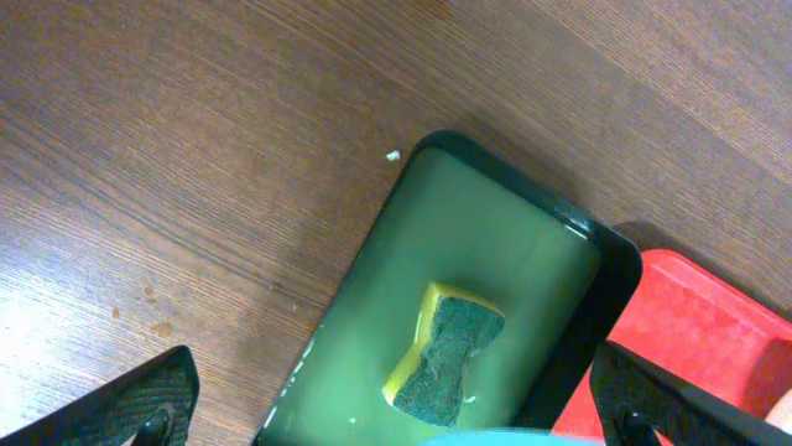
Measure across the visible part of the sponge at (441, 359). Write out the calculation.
Real size ~ 9.3 cm
Opposite edges: (416, 416), (471, 294)
Size in pixels = sqrt((471 - 416)**2 + (416 - 294)**2) = 134 px
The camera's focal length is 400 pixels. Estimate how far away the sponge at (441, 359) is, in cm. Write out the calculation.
Distance = focal length * real size / size in pixels = 400 * 9.3 / 134 = 27.8 cm
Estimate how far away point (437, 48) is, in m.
0.28
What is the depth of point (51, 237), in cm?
25.5
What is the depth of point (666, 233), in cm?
32.9
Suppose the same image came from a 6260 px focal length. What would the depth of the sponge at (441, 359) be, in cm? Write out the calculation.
Distance = focal length * real size / size in pixels = 6260 * 9.3 / 134 = 434.5 cm
